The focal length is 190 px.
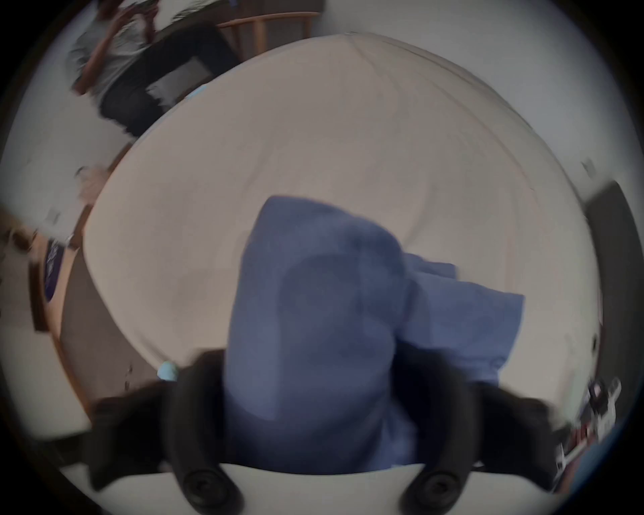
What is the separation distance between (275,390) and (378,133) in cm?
30.3

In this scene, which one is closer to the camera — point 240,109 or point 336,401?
point 336,401

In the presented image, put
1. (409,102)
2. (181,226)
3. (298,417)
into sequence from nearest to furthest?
(298,417) → (181,226) → (409,102)

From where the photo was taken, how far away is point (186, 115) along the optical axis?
0.217 metres

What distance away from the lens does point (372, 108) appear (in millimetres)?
232

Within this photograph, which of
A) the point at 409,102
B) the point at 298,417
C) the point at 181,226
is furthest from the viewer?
the point at 409,102

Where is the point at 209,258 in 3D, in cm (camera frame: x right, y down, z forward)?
(-13.5, 0.0, 20.3)

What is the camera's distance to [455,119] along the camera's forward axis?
0.249 m

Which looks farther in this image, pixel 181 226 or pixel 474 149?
pixel 474 149

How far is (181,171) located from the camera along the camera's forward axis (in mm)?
209

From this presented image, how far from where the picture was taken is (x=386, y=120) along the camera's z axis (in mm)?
232

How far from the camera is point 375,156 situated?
0.225 m

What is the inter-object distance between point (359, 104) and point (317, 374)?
1.105 ft

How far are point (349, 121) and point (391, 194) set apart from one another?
0.128m

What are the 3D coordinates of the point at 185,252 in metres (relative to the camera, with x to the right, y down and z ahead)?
(-0.173, -0.007, 0.202)

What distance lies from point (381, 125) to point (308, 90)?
5.24 inches

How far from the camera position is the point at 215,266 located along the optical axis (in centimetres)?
20.3

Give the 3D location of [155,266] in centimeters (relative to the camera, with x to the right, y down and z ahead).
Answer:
(-23.0, 1.1, 19.7)

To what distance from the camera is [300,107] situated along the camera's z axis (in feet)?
0.742

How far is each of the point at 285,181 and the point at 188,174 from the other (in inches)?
5.78

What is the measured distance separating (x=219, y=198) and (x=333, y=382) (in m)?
0.231

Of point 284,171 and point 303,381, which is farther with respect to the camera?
point 284,171

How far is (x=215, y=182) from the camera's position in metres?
0.211
